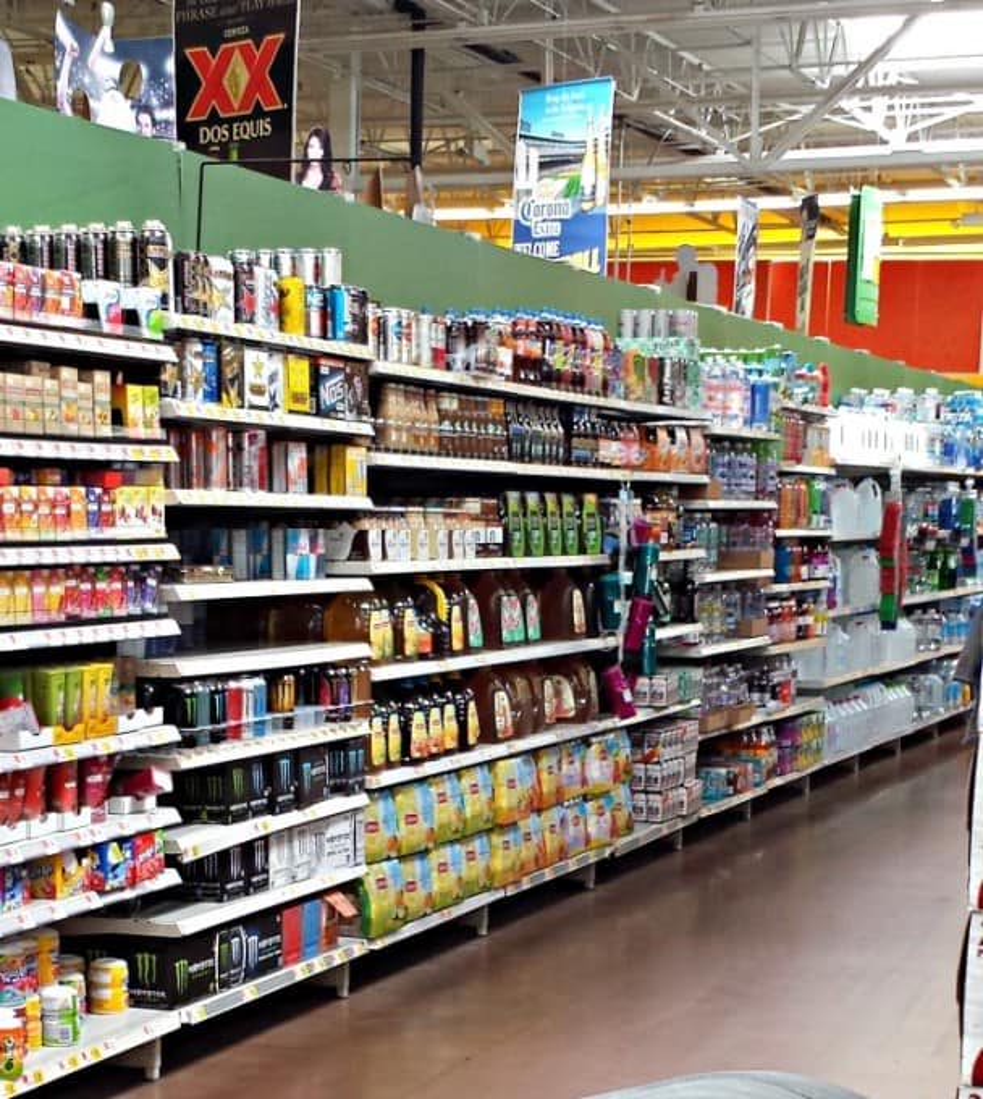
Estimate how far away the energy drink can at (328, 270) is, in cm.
631.6
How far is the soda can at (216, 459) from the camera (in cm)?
570.7
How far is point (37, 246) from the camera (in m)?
5.113
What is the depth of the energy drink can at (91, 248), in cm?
521.1
